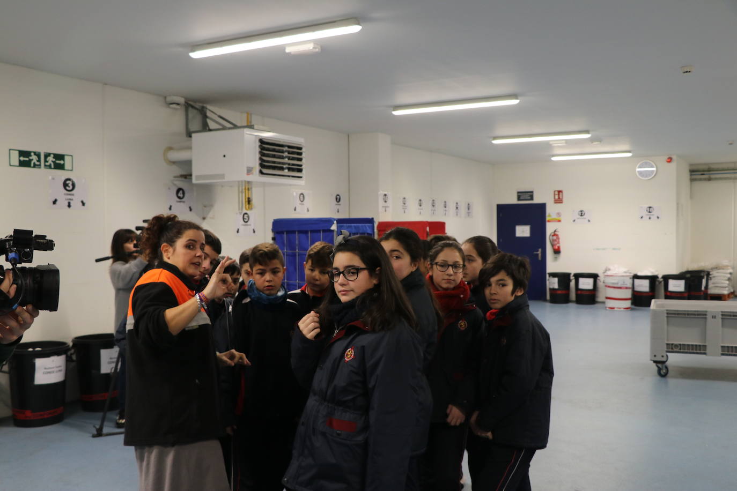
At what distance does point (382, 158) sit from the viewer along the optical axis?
887cm

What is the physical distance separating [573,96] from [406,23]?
3.12 m

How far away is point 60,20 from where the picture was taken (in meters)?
3.90

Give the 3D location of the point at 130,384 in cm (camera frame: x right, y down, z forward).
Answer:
(-89, 52, 221)

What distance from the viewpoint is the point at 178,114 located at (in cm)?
628

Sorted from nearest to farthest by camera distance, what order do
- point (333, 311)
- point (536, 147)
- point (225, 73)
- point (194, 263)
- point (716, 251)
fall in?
point (333, 311) → point (194, 263) → point (225, 73) → point (536, 147) → point (716, 251)

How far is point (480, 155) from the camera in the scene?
11.6 m

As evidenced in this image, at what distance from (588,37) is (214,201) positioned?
13.9 ft

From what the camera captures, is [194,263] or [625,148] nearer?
[194,263]

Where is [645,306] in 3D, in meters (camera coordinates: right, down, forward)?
(5.43, 1.19, 11.52)

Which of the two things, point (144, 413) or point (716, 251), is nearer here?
point (144, 413)

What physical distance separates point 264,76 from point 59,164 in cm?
198

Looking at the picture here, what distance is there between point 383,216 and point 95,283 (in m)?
4.37

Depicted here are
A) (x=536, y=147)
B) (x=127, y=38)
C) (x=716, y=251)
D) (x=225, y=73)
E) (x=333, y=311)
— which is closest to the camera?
(x=333, y=311)

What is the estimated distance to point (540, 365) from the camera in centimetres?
247

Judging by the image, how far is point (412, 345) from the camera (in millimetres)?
1896

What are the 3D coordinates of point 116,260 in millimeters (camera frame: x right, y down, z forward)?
(-2174, 127, 5059)

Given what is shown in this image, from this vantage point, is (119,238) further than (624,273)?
No

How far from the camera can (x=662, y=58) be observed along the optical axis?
498cm

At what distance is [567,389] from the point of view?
18.7 ft

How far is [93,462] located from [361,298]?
3031 millimetres

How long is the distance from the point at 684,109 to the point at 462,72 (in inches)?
138

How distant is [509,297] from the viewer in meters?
2.59
